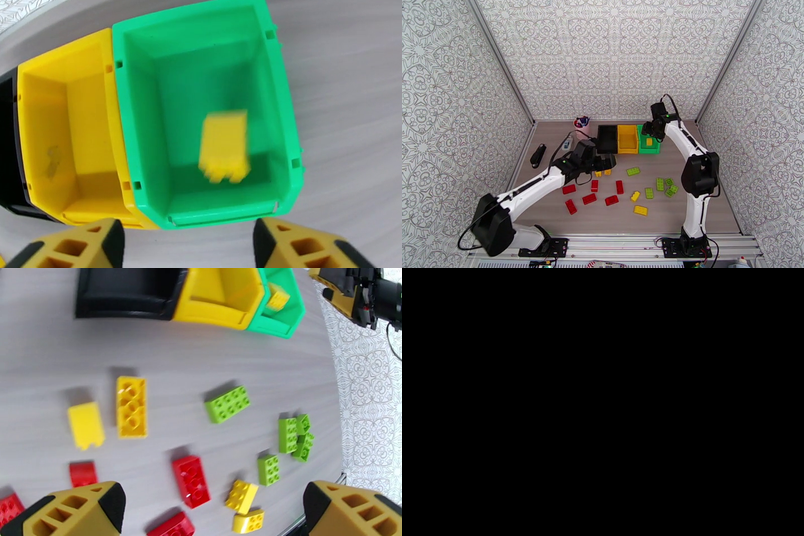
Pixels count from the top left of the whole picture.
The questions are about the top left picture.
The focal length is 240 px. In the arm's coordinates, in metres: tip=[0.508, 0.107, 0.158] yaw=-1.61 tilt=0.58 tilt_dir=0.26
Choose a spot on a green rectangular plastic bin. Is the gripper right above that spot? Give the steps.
Green rectangular plastic bin: at (138, 108)
Spot straight below the gripper: (220, 177)
Gap right in the picture: about -0.058 m
Gap up in the picture: about 0.058 m
Picture right, in the arm's axes = (cos(yaw), sin(yaw)) = (cos(-1.61), sin(-1.61)) = (-0.039, -0.999)
Picture up, in the arm's axes = (-sin(yaw), cos(yaw)) = (0.999, -0.039)
Move = gap right * picture right + gap up * picture up = -0.058 * (-0.039, -0.999) + 0.058 * (0.999, -0.039) = (0.060, 0.056) m
Target = tip + move = (0.508, 0.107) + (0.060, 0.056) = (0.568, 0.163) m
Distance to move = sqrt(0.060^2 + 0.056^2) = 0.082 m
Lined up (within 0.02 m)? 0.082 >= 0.02, so no
